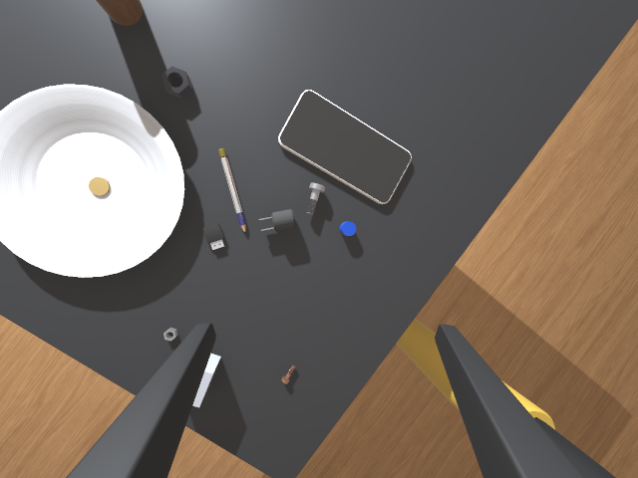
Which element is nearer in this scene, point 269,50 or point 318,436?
point 269,50

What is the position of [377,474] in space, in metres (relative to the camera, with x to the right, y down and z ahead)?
(0.299, 1.207, 1.402)

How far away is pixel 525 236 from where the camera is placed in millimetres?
1433

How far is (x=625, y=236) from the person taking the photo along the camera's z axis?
1.51 m

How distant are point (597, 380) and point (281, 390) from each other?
2.10m

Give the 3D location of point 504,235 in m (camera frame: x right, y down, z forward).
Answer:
(0.962, -0.018, 1.416)

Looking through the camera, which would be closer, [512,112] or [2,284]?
[2,284]

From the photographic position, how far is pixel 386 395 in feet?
4.54

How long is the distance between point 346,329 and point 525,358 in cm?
163.8

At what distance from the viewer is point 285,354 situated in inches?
13.83

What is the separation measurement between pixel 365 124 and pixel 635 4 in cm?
43.8

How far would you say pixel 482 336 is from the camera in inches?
56.46

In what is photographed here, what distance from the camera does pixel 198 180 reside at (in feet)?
1.07

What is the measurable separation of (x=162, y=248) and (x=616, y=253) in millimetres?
2182

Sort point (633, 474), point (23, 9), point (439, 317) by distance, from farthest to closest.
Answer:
point (633, 474)
point (439, 317)
point (23, 9)

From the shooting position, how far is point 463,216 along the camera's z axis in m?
0.37

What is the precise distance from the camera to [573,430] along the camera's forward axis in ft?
5.07

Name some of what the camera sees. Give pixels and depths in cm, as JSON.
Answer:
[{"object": "pencil", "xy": [232, 189], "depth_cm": 32.4}, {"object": "phone", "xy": [344, 147], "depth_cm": 33.7}, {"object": "plug", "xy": [282, 220], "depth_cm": 31.5}, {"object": "bolt", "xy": [314, 196], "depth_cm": 33.0}, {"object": "cap", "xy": [348, 228], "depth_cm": 33.7}, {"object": "nut", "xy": [167, 336], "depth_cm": 32.8}]
